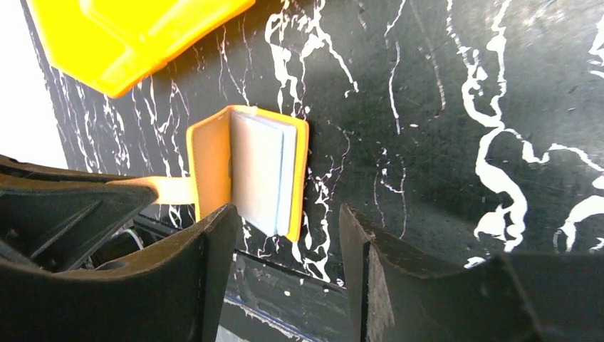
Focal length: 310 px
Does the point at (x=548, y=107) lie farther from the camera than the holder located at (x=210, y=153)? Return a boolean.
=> false
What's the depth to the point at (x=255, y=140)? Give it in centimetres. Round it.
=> 25
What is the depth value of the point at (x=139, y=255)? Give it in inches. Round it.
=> 3
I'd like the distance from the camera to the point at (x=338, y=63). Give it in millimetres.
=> 206
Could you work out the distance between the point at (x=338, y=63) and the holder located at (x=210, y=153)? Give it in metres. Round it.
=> 0.12
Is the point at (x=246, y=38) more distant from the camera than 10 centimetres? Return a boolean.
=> true
